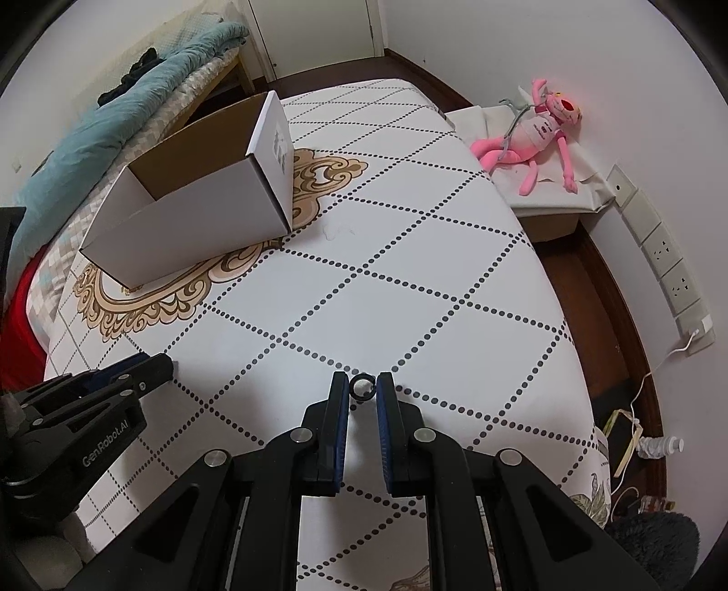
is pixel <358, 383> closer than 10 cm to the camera no
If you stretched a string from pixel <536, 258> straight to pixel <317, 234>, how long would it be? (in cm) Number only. 14.8
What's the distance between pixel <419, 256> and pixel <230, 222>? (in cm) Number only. 12.5
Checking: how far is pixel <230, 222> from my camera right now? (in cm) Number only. 16.5
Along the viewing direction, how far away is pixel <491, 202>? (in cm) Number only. 17.7
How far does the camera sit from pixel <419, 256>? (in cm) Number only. 16.6
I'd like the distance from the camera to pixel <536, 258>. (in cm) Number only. 15.5
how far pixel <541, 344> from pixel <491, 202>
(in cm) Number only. 10.7
